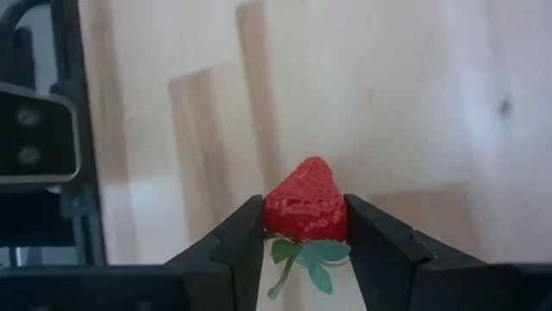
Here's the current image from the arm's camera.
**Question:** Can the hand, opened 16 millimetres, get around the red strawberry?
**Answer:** No.

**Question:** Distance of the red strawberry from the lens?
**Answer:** The estimated depth of the red strawberry from the camera is 90 millimetres.

